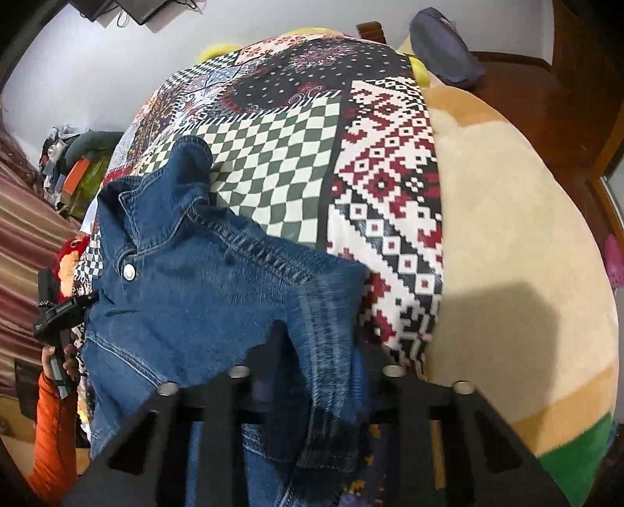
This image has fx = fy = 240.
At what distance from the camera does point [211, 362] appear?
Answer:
~5 inches
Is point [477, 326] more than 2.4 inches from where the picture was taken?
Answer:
yes
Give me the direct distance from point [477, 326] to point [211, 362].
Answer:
~6 inches
